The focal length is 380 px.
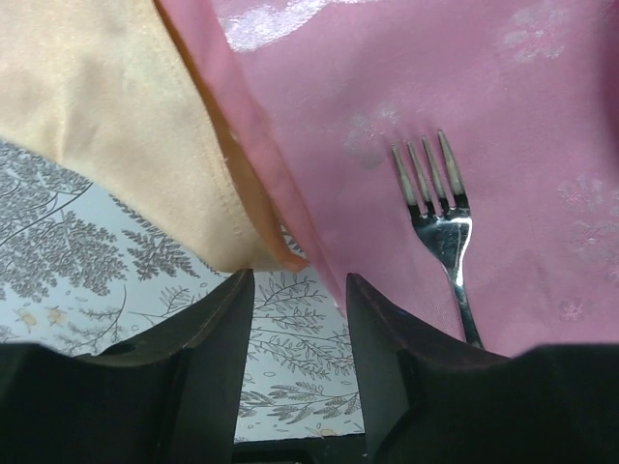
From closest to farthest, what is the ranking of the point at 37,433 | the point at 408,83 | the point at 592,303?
1. the point at 37,433
2. the point at 408,83
3. the point at 592,303

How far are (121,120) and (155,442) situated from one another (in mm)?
131

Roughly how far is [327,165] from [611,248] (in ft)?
0.36

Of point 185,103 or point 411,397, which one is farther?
point 185,103

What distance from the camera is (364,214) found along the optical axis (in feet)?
0.50

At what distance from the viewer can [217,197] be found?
0.14 meters

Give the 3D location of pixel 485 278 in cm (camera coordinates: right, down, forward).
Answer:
(7.7, 1.8, 15.9)

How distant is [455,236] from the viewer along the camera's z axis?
0.504 ft

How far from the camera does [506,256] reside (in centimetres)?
15.3

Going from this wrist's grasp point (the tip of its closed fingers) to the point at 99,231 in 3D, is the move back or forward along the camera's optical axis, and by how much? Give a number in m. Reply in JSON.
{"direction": "forward", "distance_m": 0.058}

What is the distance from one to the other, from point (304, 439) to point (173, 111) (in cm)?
22.6

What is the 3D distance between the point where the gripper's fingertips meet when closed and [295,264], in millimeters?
15

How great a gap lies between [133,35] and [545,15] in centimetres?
13.7

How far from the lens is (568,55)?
0.11 m

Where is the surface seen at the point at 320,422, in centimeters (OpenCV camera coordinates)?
(1.2, 12.2, 24.5)

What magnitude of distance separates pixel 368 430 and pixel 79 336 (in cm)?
23.6

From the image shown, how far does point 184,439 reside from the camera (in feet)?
0.23

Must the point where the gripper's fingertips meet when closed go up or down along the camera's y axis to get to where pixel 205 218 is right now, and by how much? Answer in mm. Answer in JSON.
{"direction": "up", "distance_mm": 24}

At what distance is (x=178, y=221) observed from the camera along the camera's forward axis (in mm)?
152

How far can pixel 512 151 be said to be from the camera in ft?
0.43

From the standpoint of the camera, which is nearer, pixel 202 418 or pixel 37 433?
pixel 37 433

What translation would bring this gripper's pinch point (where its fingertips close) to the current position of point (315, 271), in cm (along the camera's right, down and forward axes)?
(0.8, -0.2, 2.2)

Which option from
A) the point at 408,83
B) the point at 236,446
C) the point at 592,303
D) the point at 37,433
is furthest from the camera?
the point at 236,446

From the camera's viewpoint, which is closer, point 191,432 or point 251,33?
point 191,432

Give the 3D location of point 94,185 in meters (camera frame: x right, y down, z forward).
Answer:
(-0.106, -0.026, 0.192)

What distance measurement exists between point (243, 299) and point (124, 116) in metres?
0.09

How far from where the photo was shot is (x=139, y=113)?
0.15 m
